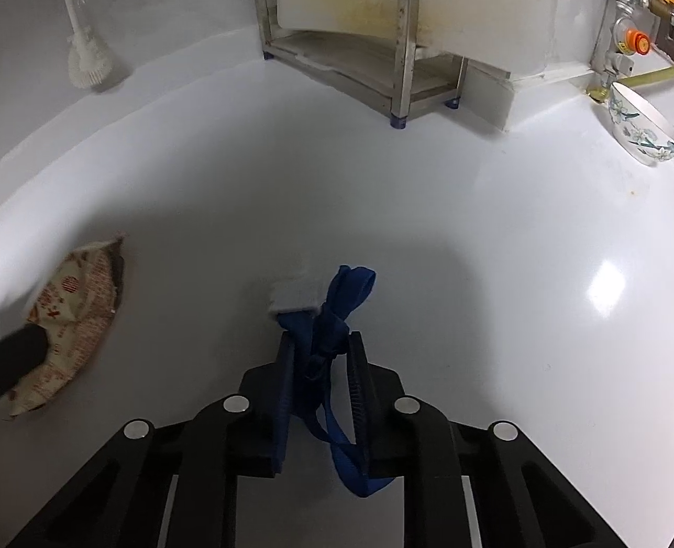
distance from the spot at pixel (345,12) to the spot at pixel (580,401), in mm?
Straight line: 296 mm.

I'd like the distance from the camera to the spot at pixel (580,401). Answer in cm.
I'd say 11.5 cm.

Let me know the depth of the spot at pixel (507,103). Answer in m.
Maybe 0.206 m.

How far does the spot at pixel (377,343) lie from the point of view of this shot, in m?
I'd estimate 0.136 m.

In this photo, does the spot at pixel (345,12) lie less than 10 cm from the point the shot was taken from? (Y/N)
N

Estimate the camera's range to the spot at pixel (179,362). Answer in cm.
The camera is 13.0 cm from the spot at pixel (179,362).

